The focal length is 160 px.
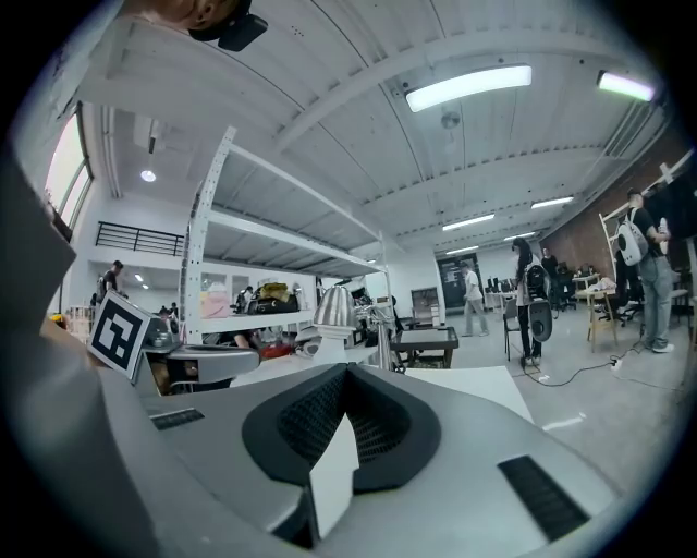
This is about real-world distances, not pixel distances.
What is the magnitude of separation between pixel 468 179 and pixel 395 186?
47.33 inches

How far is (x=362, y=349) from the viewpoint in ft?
4.654

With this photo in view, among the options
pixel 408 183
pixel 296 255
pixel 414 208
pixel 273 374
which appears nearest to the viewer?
pixel 273 374

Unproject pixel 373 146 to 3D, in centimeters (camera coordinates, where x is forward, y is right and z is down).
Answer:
(170.0, 30.1, -162.5)

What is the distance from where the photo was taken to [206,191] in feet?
1.594

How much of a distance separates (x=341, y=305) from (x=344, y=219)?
142.2 cm

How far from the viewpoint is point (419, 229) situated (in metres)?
4.266

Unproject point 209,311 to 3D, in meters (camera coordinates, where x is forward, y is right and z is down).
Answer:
(0.580, -0.604, 0.144)

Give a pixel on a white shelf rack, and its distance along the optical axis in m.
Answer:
(282,240), 0.803 m

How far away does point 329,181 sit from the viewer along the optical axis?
2.234m

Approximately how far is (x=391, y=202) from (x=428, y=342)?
7.970 feet

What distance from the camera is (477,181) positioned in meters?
2.231

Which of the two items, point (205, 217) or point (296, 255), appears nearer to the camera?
point (205, 217)

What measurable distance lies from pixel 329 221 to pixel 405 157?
151.0 centimetres

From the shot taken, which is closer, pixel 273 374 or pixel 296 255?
pixel 273 374

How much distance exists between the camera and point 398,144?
1.665 meters

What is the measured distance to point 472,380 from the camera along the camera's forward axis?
38.9 centimetres

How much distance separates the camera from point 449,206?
3123 millimetres
